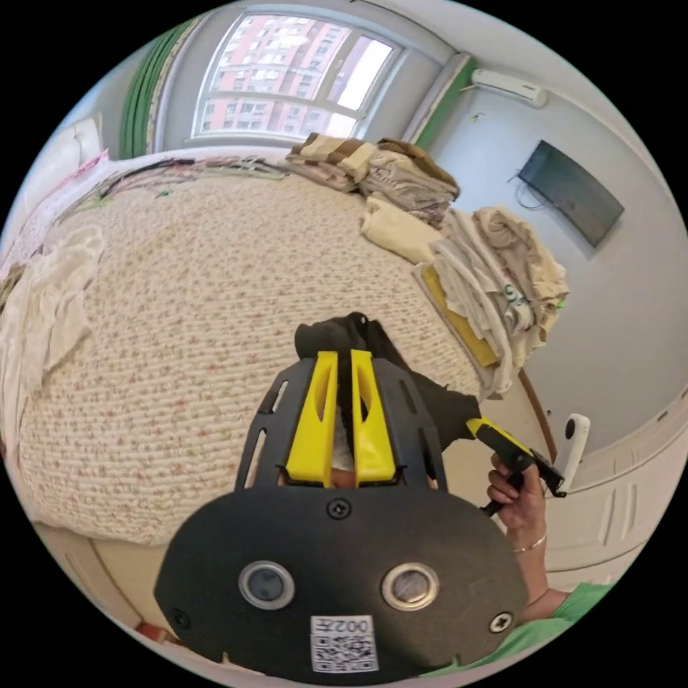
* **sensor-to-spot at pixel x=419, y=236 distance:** 0.536 meters.
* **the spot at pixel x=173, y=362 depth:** 0.208 meters.
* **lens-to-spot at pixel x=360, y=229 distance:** 0.572 meters.
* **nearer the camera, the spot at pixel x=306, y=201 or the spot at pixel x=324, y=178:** The spot at pixel x=306, y=201.
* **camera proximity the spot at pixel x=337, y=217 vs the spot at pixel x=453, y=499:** The spot at pixel x=453, y=499.
